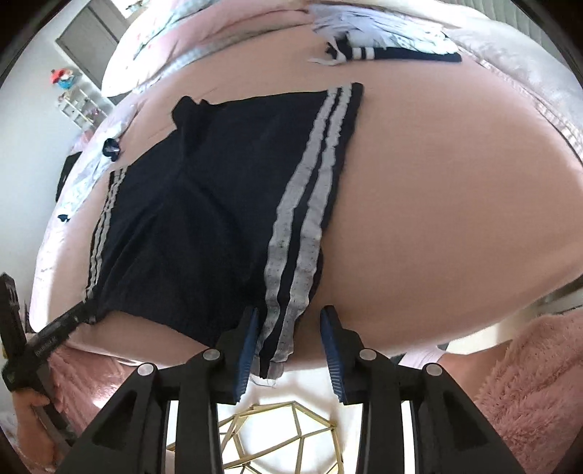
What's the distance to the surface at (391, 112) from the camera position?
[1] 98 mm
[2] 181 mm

[2] 181 mm

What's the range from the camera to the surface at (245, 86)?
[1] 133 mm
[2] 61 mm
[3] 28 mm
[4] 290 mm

[4] 290 mm

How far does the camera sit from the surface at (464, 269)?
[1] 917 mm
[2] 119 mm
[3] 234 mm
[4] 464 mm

[2] 119 mm

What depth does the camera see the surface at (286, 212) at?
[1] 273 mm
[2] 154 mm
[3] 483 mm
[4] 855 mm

[2] 154 mm

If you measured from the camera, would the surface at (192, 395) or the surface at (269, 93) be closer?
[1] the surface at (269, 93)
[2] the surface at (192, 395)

[2] the surface at (192, 395)

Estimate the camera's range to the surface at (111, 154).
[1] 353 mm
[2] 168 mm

[1] 353 mm

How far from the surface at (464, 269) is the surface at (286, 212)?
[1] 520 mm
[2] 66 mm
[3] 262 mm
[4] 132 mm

[4] 132 mm

